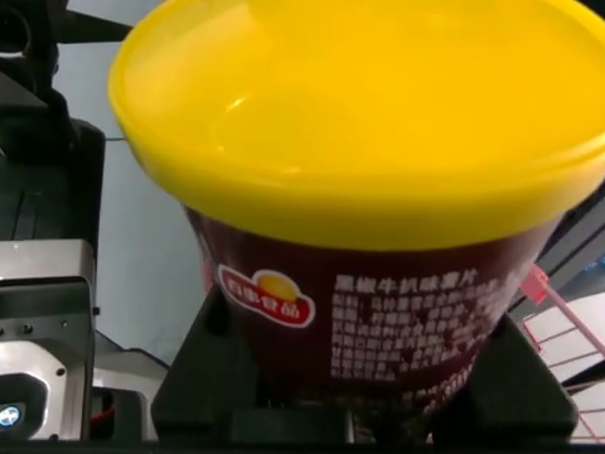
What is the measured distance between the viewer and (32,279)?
1.263ft

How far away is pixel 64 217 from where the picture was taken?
1.425 ft

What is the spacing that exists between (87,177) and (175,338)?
65.6 cm

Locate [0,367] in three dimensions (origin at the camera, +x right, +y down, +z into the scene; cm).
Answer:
(-24.5, 11.4, 33.6)

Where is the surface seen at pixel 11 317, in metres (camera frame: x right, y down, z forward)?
(-0.262, 0.081, 0.373)

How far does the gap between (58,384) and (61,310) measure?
0.241 ft

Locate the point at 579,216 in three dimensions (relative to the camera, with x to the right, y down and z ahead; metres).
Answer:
(0.285, -0.011, 0.423)

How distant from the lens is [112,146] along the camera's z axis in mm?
1390

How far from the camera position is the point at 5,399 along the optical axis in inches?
13.14

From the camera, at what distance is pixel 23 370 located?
339 millimetres

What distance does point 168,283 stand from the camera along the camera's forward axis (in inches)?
43.98

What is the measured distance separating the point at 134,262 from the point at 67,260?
777 millimetres

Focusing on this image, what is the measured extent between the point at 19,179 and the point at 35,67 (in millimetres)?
128

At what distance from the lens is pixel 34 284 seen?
386mm

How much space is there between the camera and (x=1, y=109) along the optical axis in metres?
0.401

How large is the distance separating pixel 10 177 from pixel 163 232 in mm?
775

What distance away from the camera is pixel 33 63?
1.239 feet
